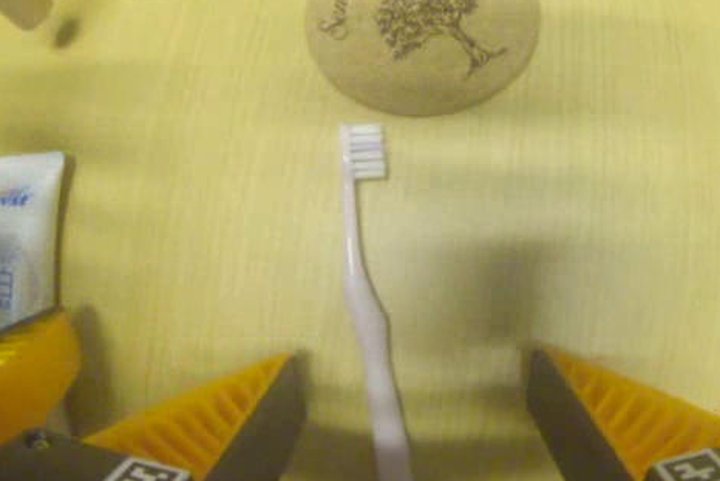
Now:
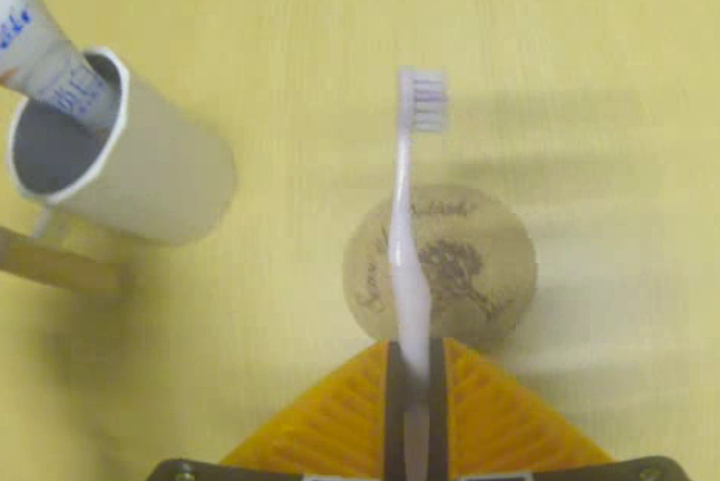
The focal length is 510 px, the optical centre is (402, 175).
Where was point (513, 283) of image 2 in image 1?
[510, 32]
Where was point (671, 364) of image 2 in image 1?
[683, 176]
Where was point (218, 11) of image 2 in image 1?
out of view
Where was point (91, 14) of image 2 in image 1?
out of view
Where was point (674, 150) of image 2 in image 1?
out of view
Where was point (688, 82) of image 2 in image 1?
out of view
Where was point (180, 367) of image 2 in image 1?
[97, 109]
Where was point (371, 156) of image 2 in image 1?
out of view
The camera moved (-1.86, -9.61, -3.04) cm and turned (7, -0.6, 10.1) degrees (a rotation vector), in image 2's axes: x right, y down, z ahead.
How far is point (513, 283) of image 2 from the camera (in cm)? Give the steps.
In image 1: (510, 32)
Lens distortion: too large to triangulate
Estimated depth ≈ 22.1 cm
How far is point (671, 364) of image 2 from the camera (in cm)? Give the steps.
In image 1: (683, 176)
Lens distortion: too large to triangulate
Estimated depth ≈ 19.7 cm
